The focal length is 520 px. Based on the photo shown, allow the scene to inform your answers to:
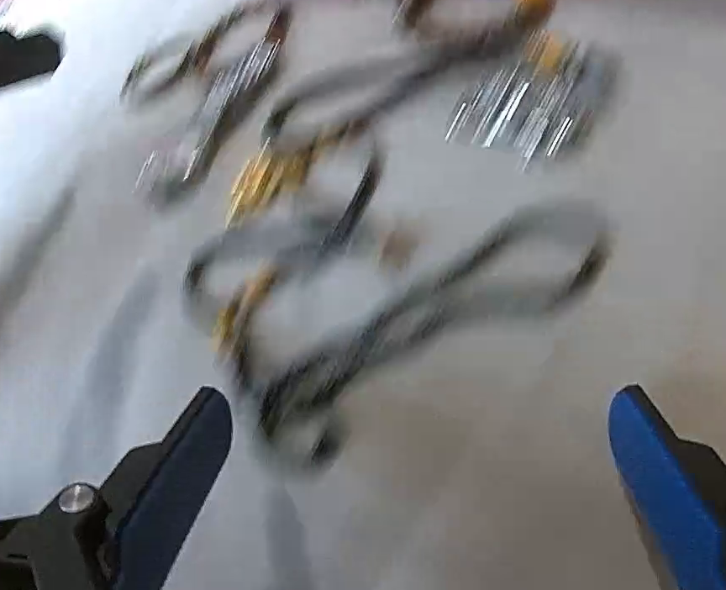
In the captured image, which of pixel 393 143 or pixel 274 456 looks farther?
pixel 393 143

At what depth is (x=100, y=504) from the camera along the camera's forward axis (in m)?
0.073

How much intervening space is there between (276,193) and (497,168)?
8.0 cm

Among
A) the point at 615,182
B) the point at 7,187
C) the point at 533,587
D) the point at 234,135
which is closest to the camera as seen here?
the point at 533,587

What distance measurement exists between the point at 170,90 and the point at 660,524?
0.905ft

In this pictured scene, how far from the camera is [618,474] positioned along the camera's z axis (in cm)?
11.3

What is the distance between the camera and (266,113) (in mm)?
212

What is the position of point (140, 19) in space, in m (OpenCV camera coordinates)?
(-0.168, -0.194, 0.311)

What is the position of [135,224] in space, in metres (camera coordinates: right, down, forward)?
(-0.097, -0.028, 0.203)

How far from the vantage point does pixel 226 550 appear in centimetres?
13.1

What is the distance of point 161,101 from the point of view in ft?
0.799

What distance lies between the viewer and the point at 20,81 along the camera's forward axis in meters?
0.139

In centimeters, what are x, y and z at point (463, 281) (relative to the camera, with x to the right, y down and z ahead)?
(2.9, -0.4, 14.9)

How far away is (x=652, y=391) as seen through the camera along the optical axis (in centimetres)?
11.9

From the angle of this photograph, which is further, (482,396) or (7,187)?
(7,187)

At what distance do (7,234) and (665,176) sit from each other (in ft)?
1.026

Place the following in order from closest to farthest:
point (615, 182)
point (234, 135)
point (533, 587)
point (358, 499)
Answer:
1. point (533, 587)
2. point (358, 499)
3. point (615, 182)
4. point (234, 135)

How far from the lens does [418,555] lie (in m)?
0.118

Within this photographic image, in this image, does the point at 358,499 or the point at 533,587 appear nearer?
the point at 533,587

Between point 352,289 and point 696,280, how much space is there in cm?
10.5

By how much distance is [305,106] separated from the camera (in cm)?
20.7

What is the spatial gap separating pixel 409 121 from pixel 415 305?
0.252 feet

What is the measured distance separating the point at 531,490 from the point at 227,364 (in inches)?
3.82
